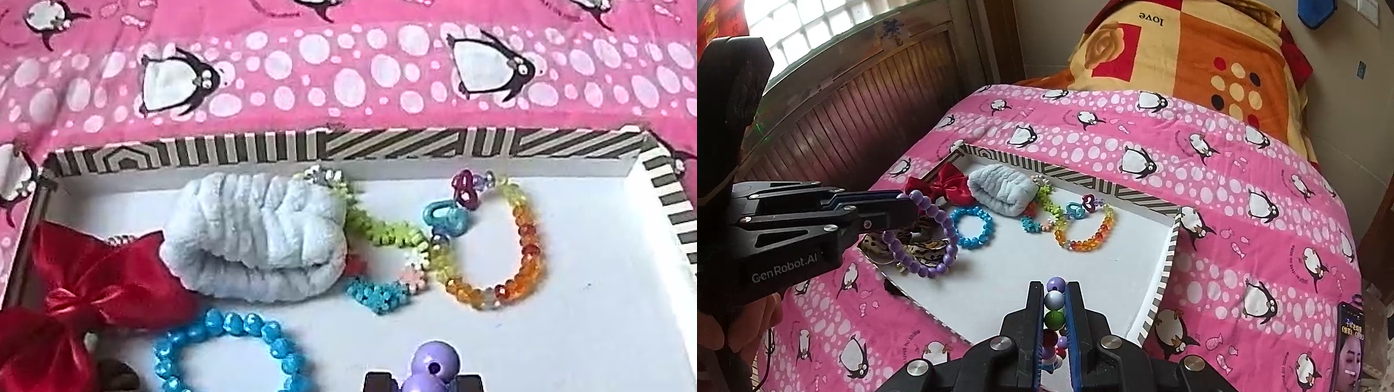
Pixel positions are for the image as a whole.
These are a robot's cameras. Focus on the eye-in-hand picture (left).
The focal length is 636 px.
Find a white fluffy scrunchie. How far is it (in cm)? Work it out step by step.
Location: (262, 243)
Opposite edges: (163, 239), (345, 237)
Size in pixels = √((345 − 163)² + (239 − 237)²) = 182 px
Actual size ≈ 7.9 cm
Distance from the camera = focal length × actual size ÷ size in pixels = 636 × 7.9 ÷ 182 = 27.6 cm
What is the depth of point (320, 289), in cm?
28.6
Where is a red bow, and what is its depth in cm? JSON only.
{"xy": [67, 315], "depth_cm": 23.8}
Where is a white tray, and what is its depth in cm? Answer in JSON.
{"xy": [694, 243], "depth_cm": 30.3}
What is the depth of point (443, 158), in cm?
33.1
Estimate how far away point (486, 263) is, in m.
0.315
